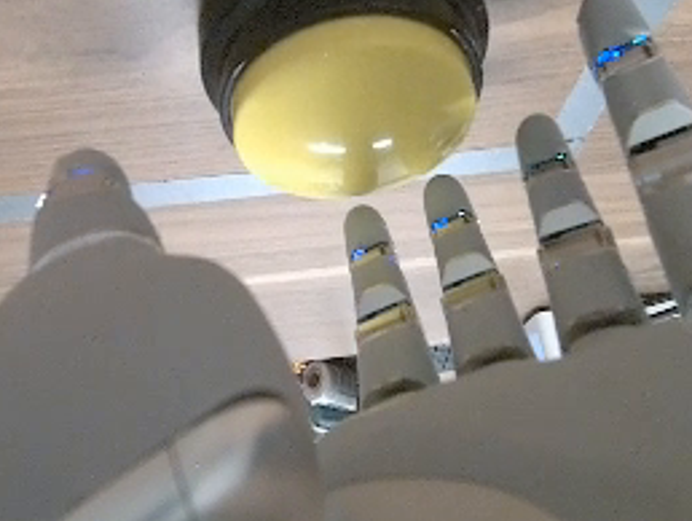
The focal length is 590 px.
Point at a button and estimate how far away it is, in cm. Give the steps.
Location: (350, 71)
Endpoints: (199, 55), (484, 55)
Apparent span = 484 - 199 = 285 px
Real span ≈ 7.8 cm
Distance = focal length × real span / apparent span = 590 × 7.8 / 285 = 16.1 cm
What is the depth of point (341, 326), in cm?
42.3
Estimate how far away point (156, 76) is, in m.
0.189
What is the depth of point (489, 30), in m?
0.174
